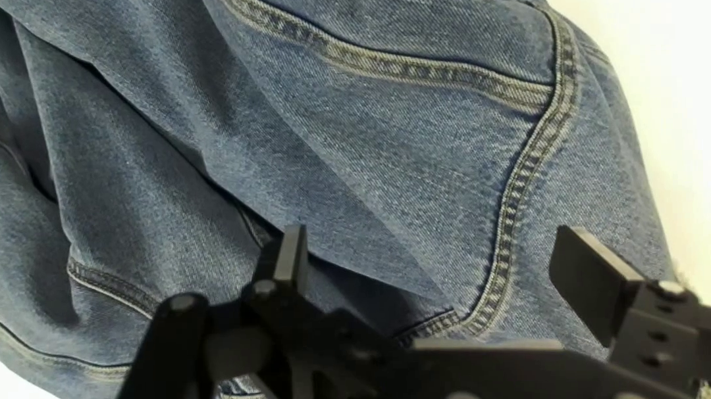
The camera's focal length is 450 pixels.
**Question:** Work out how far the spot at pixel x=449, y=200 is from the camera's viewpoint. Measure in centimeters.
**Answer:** 22.9 cm

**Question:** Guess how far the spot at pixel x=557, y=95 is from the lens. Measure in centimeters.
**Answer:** 21.6 cm

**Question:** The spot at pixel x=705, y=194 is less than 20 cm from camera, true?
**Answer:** No

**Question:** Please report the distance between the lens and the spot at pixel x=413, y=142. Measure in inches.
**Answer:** 9.0 in

